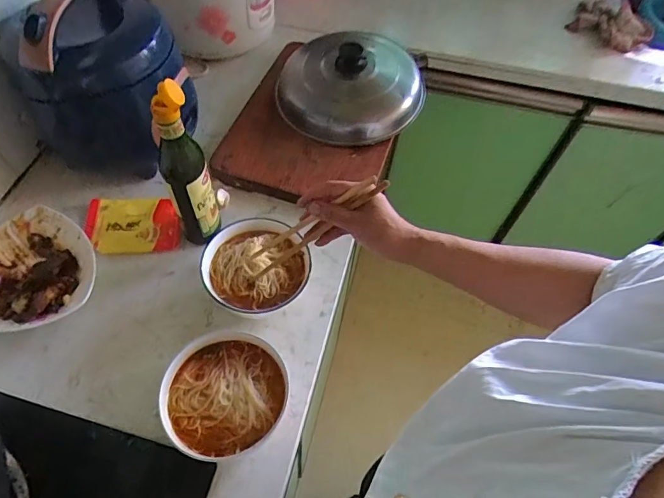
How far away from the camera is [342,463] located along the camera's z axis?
129.1cm

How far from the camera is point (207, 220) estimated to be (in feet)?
2.059

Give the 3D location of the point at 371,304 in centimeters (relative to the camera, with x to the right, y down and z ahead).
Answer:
(13.2, 19.1, 151.0)

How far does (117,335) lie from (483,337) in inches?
50.99

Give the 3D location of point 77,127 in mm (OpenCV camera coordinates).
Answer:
(-383, -183, 634)

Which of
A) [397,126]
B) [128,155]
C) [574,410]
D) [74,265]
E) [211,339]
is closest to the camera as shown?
[574,410]

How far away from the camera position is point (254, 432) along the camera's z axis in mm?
493

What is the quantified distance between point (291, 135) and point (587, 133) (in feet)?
2.433

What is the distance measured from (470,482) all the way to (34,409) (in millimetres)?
529

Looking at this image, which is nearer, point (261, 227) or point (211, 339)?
point (211, 339)

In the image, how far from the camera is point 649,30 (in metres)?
1.097

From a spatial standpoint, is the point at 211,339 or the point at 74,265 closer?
the point at 211,339

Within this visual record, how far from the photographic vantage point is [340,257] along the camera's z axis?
0.661 m

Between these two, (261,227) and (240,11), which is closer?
(261,227)

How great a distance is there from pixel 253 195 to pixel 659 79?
0.997 meters

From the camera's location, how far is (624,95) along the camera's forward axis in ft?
3.451

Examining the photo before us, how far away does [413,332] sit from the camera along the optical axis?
5.055 ft

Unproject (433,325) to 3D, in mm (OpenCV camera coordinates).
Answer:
(349, 264, 1543)

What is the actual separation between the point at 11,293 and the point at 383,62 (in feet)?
2.377

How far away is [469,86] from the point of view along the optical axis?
3.435 ft

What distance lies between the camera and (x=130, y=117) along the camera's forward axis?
0.634m

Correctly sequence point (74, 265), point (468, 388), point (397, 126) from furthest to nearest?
1. point (397, 126)
2. point (74, 265)
3. point (468, 388)

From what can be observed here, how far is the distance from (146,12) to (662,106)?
3.664ft
